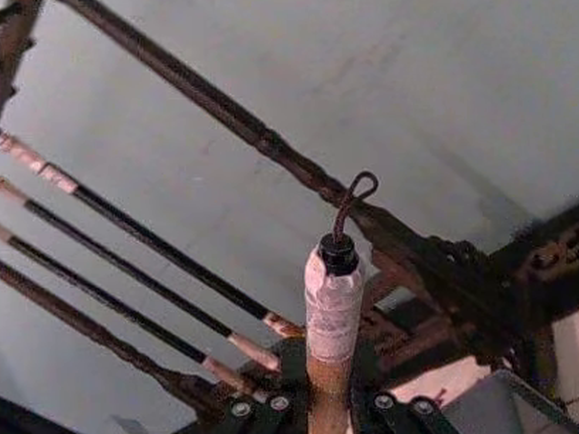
[request] Answer this for the image: the surface at x=129, y=30 closer to the camera than the surface at x=84, y=219? (yes/no)
[reply] yes
[request] Answer this for the image: the surface at x=471, y=250 closer to the camera than the surface at x=481, y=234? (yes/no)
[reply] yes
[request] Answer this for the image: the surface at x=470, y=6 closer to the camera than the surface at x=250, y=48? (yes/no)
[reply] yes
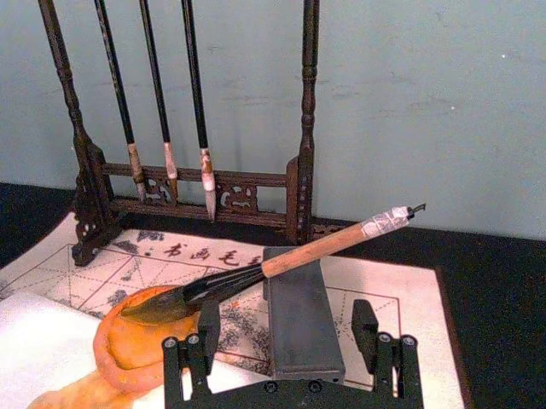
[request] Answer this for the image: the surface at x=212, y=259 closer to the camera than the surface at x=117, y=138? (yes/no)
[reply] yes
[request] Answer this for the image: the surface at x=454, y=324 closer to the camera than the surface at x=396, y=35? (yes/no)
[reply] yes
[request] Answer this for the image: the surface at x=329, y=313 closer to the camera than the surface at x=39, y=226? (yes/no)
[reply] yes
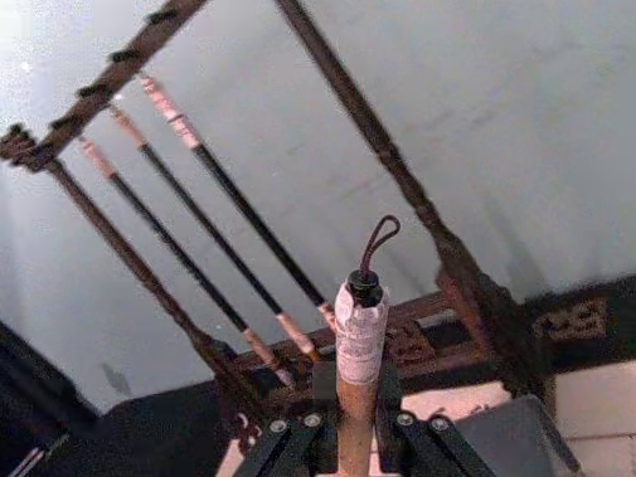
[request] Answer this for the image: the surface at x=48, y=427 closer to the camera than the surface at x=319, y=267? (yes/no)
[reply] no
[request] Answer this for the image: the surface at x=91, y=52 closer to the camera than the surface at x=537, y=349? (yes/no)
[reply] no
[request] Answer this for the image: the surface at x=203, y=186 closer to the camera than the surface at x=545, y=253? (yes/no)
[reply] no
